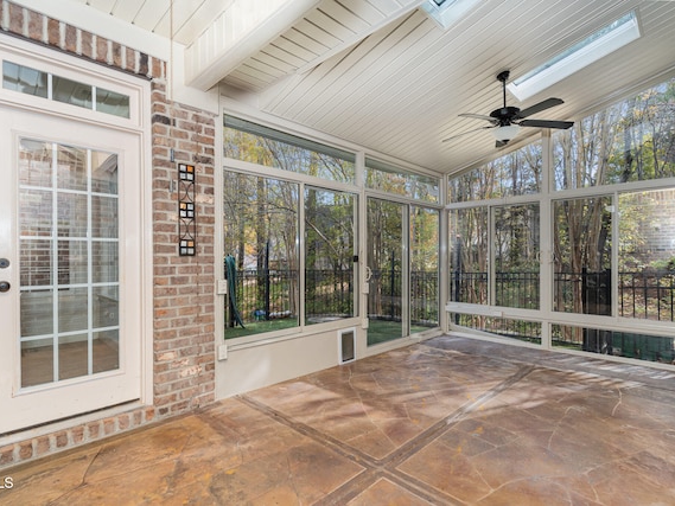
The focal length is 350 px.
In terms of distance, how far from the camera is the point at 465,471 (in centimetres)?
203

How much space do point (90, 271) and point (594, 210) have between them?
17.9 ft

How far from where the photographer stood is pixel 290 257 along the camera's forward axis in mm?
3747

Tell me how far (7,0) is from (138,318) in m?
2.12

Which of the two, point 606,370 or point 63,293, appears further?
point 606,370

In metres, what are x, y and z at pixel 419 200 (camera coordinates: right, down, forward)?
(1.26, -0.80, 5.31)

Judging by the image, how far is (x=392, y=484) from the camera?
1.94 metres

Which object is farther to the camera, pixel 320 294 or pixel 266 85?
pixel 320 294

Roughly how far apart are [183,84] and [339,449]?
299 cm

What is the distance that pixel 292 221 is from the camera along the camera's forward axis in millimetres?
3753

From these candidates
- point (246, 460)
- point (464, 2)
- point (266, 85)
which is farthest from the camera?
point (266, 85)

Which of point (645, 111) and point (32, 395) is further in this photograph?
point (645, 111)

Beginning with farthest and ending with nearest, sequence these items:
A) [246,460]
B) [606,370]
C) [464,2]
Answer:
[606,370] → [464,2] → [246,460]

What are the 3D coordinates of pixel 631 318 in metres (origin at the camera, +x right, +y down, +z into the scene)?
(3.61, 0.80, 4.13)

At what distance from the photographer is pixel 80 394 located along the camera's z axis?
2491 mm

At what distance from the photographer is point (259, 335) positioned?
3448 mm

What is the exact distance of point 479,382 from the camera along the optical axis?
3496mm

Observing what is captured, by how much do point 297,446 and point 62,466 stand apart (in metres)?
1.39

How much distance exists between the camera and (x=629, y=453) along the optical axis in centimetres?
217

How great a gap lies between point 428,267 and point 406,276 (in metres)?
0.60

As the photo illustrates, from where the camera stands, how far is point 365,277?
4448 millimetres

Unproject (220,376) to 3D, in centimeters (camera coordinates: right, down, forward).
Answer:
(-102, 108, 312)

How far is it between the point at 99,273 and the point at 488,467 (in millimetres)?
2905
